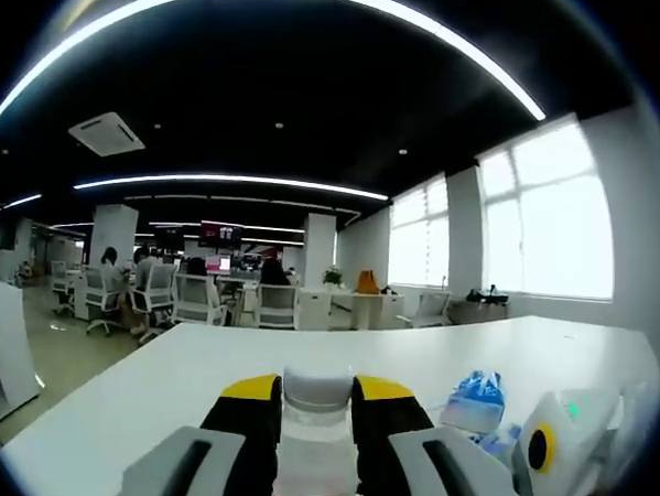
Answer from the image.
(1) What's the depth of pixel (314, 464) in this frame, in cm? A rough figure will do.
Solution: About 18 centimeters
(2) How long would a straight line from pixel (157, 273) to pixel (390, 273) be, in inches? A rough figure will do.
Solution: About 182 inches
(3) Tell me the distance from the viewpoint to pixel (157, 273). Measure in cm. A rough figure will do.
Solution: About 220 centimeters
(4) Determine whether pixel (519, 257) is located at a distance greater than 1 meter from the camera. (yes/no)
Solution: Yes
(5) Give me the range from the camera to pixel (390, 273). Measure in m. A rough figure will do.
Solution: About 5.26 meters
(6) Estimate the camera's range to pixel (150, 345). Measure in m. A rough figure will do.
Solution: About 0.45 meters
